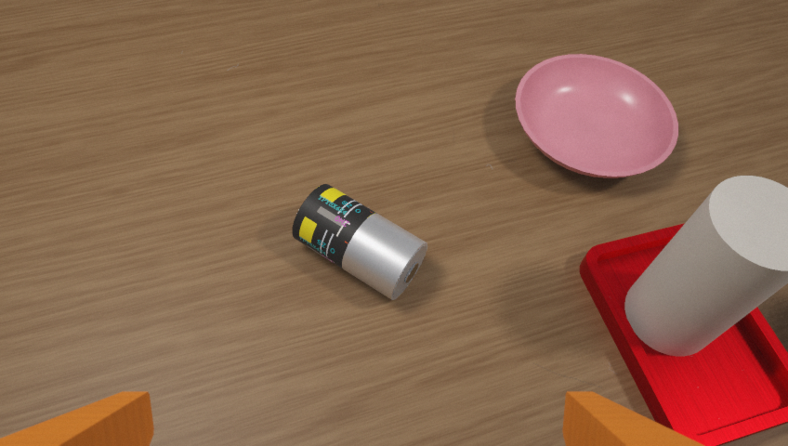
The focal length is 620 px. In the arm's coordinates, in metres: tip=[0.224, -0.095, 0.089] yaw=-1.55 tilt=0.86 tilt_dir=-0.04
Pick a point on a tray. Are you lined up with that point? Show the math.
Tray: at (701, 382)
Spot straight below the gripper: below the picture
Error right in the picture: about 0.165 m
Error up in the picture: about 0.055 m
Picture right, in the arm's axes = (cos(yaw), sin(yaw)) = (cos(-1.55), sin(-1.55)) = (0.021, -1.000)
Picture up, in the arm's axes = (-sin(yaw), cos(yaw)) = (1.000, 0.021)
Move = error right * picture right + error up * picture up = 0.165 * (0.021, -1.000) + 0.055 * (1.000, 0.021) = (0.058, -0.164) m
New position = tip + move = (0.224, -0.095) + (0.058, -0.164) = (0.282, -0.259) m
Length of the move = sqrt(0.058^2 + (-0.164)^2) = 0.174 m
Lined up (within 0.02 m)? 0.174 >= 0.02, so no
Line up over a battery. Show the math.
Battery: at (359, 241)
Spot straight below the gripper: below the picture
Error right in the picture: about -0.002 m
Error up in the picture: about 0.111 m
Picture right, in the arm's axes = (cos(yaw), sin(yaw)) = (cos(-1.55), sin(-1.55)) = (0.021, -1.000)
Picture up, in the arm's axes = (-sin(yaw), cos(yaw)) = (1.000, 0.021)
Move = error right * picture right + error up * picture up = -0.002 * (0.021, -1.000) + 0.111 * (1.000, 0.021) = (0.111, 0.004) m
New position = tip + move = (0.224, -0.095) + (0.111, 0.004) = (0.335, -0.091) m
Length of the move = sqrt(0.111^2 + 0.004^2) = 0.111 m
Lined up already (within 0.02 m)? 0.111 >= 0.02, so no
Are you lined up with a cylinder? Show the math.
Cylinder: at (714, 268)
Spot straight below the gripper: below the picture
Error right in the picture: about 0.141 m
Error up in the picture: about 0.076 m
Picture right, in the arm's axes = (cos(yaw), sin(yaw)) = (cos(-1.55), sin(-1.55)) = (0.021, -1.000)
Picture up, in the arm's axes = (-sin(yaw), cos(yaw)) = (1.000, 0.021)
Move = error right * picture right + error up * picture up = 0.141 * (0.021, -1.000) + 0.076 * (1.000, 0.021) = (0.079, -0.139) m
New position = tip + move = (0.224, -0.095) + (0.079, -0.139) = (0.303, -0.234) m
Length of the move = sqrt(0.079^2 + (-0.139)^2) = 0.160 m
Lined up (within 0.02 m)? 0.160 >= 0.02, so no
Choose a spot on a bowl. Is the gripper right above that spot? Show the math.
Bowl: at (596, 115)
Spot straight below the gripper: below the picture
Error right in the picture: about 0.144 m
Error up in the picture: about 0.224 m
Picture right, in the arm's axes = (cos(yaw), sin(yaw)) = (cos(-1.55), sin(-1.55)) = (0.021, -1.000)
Picture up, in the arm's axes = (-sin(yaw), cos(yaw)) = (1.000, 0.021)
Move = error right * picture right + error up * picture up = 0.144 * (0.021, -1.000) + 0.224 * (1.000, 0.021) = (0.227, -0.139) m
New position = tip + move = (0.224, -0.095) + (0.227, -0.139) = (0.451, -0.234) m
Length of the move = sqrt(0.227^2 + (-0.139)^2) = 0.266 m
Lined up (within 0.02 m)? 0.266 >= 0.02, so no
